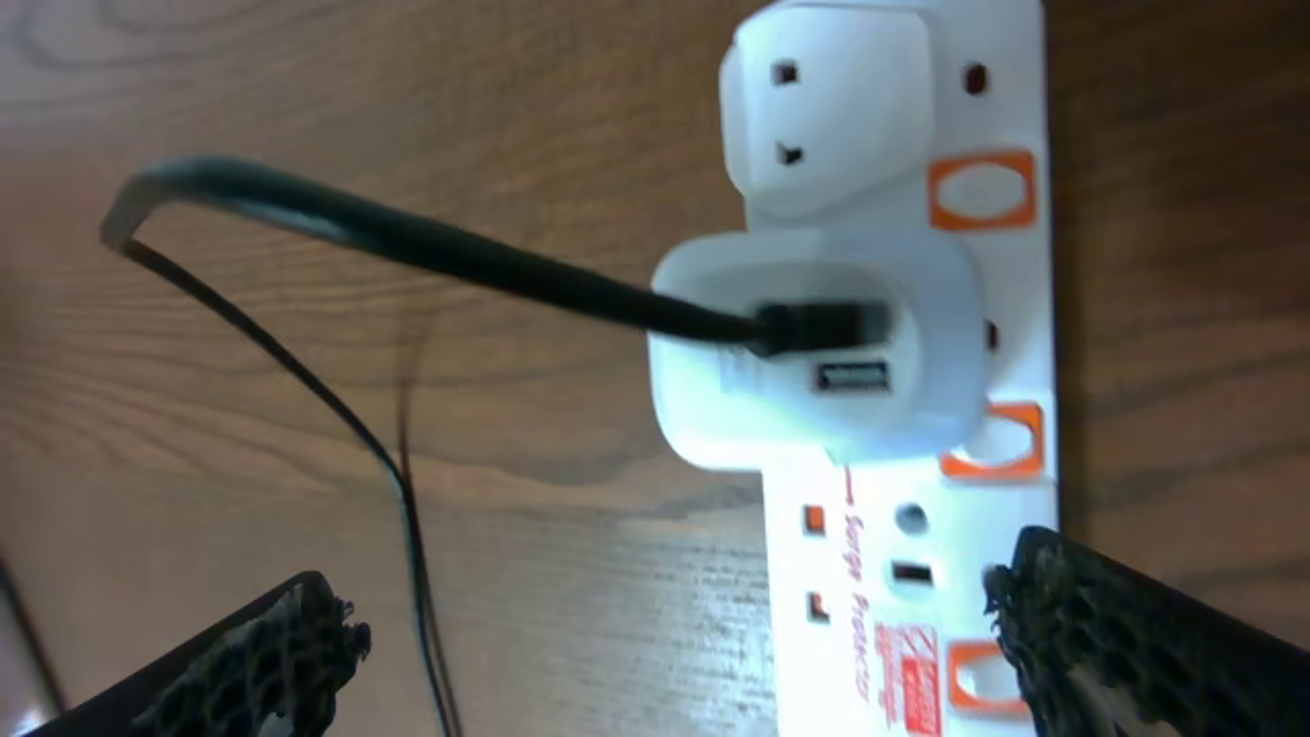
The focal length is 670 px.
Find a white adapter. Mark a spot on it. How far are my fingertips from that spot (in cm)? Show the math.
Where the fingertips would meet: pixel (647, 609), depth ≈ 9.5 cm
White adapter: pixel (885, 91), depth ≈ 14.3 cm
Ahead = object depth - fingertip depth = 14.3 - 9.5 = 4.8 cm
Right of the fingertips ≈ 5.1 cm
Down from the fingertips ≈ -9.4 cm
Straight-line distance = √(ahead² + right² + down²) = √(4.8² + 5.1² + (-9.4)²) = 11.7 cm
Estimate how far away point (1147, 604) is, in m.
0.072
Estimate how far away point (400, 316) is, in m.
0.259
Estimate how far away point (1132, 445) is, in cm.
15.3
